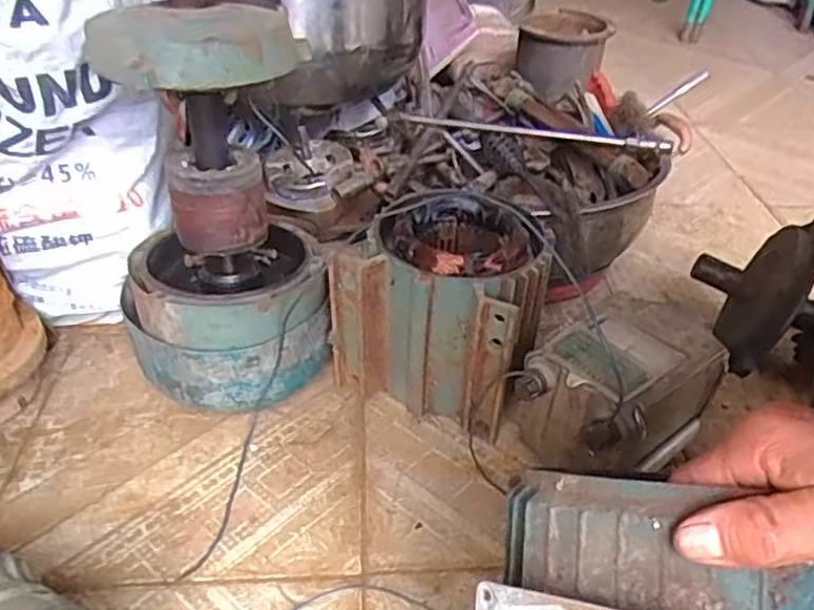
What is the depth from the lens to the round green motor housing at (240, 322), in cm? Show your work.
Edge pixels: (122, 313), (329, 313)
Real span across the line of sight ≈ 19.7 cm
Span in pixels = 329 - 122 = 207 px
Focal length ≈ 680 px
Distance from the camera = focal length × real span / span in pixels = 680 × 19.7 / 207 = 64.7 cm
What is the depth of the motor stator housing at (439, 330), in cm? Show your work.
Edge pixels: (470, 192), (470, 436)
Real span across the line of sight ≈ 23.0 cm
Span in pixels = 436 - 192 = 244 px
Distance from the camera = focal length × real span / span in pixels = 680 × 23.0 / 244 = 64.1 cm
